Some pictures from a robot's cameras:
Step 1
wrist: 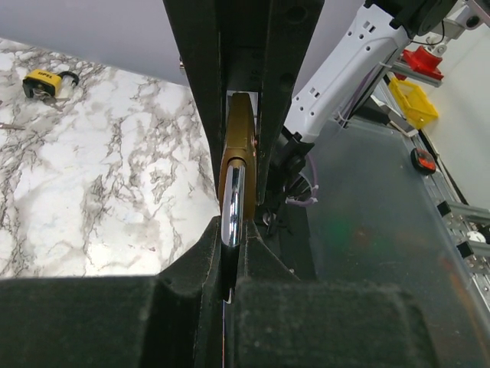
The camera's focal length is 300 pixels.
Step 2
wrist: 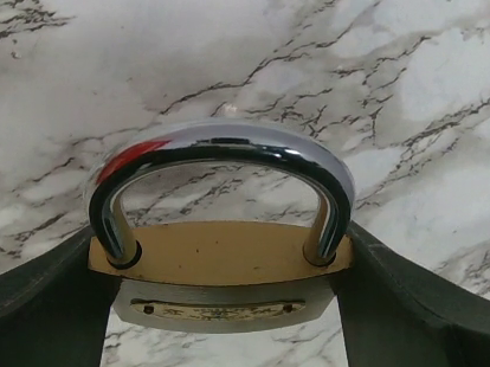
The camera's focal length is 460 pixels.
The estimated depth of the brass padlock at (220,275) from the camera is 11.1 centimetres.
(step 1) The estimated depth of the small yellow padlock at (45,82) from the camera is 52.1 centimetres.
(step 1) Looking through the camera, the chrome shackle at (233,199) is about 12.1 centimetres away.
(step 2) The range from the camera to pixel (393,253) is 10.7 centimetres.
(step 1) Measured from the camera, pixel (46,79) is 52.5 centimetres away.
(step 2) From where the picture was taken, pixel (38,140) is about 16.5 centimetres away.
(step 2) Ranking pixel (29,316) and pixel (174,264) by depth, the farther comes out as pixel (174,264).
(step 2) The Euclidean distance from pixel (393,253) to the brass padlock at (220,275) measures 4.1 centimetres.
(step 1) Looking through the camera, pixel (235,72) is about 17.4 centimetres away.
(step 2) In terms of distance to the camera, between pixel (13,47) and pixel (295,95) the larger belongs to pixel (295,95).
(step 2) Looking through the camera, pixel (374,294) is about 9.5 centimetres away.
